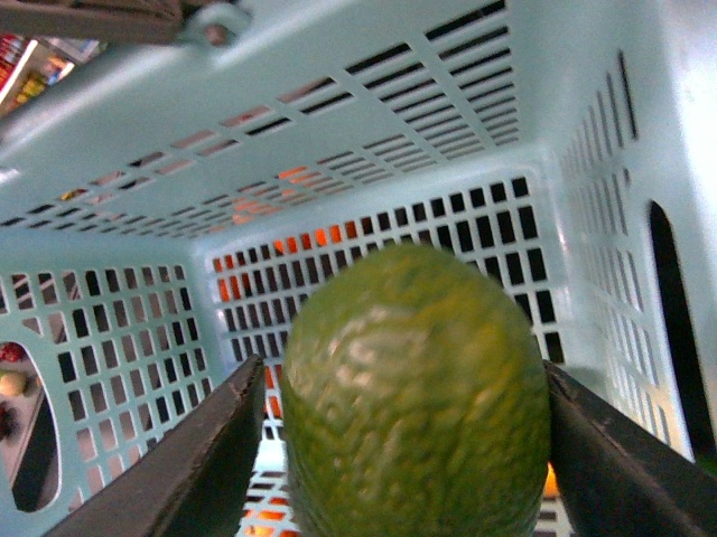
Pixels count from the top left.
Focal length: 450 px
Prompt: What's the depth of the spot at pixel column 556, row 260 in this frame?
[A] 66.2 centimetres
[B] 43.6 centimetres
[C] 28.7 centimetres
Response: [C] 28.7 centimetres

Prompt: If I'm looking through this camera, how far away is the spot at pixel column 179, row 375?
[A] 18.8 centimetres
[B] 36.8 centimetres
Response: [B] 36.8 centimetres

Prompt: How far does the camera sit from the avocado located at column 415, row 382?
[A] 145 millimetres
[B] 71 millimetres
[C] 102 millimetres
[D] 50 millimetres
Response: [B] 71 millimetres

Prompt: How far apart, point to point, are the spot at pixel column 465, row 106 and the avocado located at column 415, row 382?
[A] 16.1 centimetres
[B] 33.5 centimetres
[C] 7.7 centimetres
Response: [A] 16.1 centimetres

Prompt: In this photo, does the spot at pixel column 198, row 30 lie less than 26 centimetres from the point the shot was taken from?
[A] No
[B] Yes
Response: [B] Yes

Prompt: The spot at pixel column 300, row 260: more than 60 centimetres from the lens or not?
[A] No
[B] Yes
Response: [A] No

